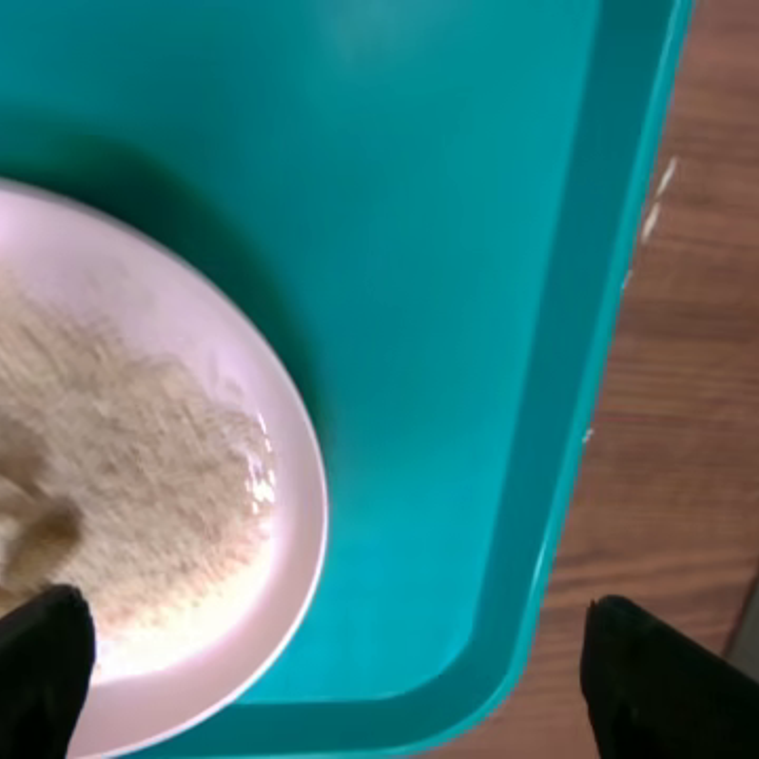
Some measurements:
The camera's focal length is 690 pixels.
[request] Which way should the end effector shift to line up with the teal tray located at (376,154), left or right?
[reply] Pretty sure it's right.
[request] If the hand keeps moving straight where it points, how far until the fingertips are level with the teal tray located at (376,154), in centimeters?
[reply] Approx. 11.5 cm.
